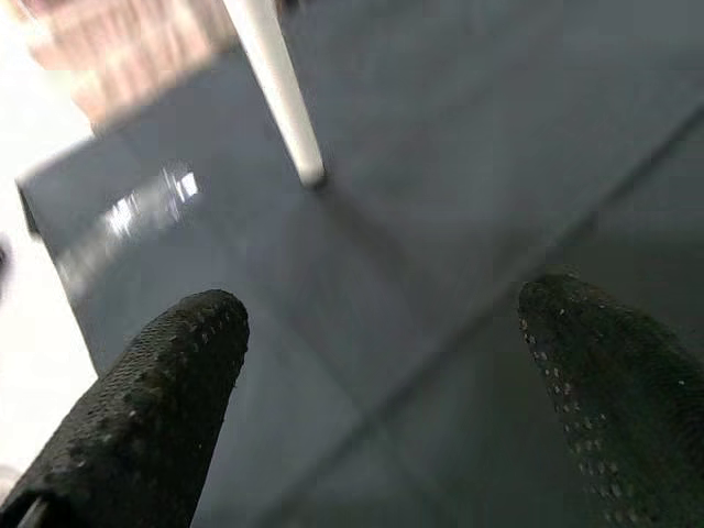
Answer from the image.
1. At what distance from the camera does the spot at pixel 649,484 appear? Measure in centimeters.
6.2 centimeters
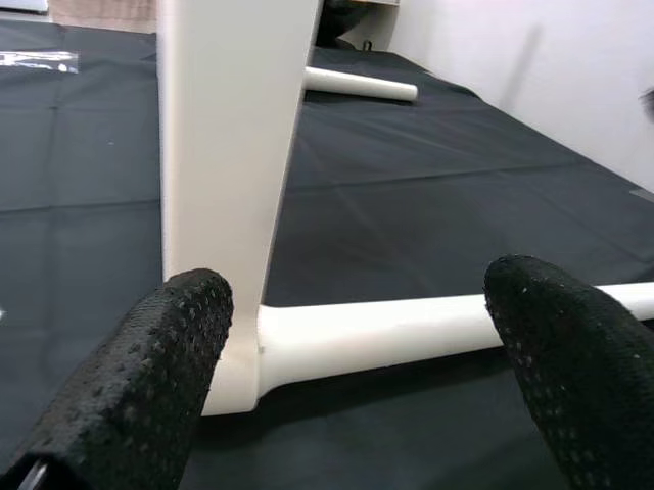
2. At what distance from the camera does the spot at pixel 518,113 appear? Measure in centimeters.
76.3 centimeters
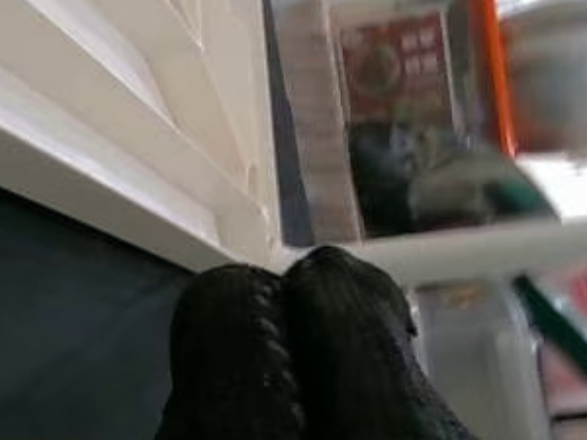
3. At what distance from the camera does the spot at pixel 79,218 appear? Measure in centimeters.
32.0 centimeters
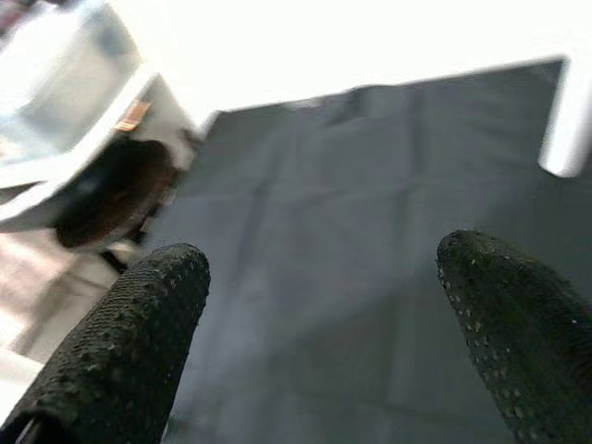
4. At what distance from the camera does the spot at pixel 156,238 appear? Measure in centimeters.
67.3 centimeters
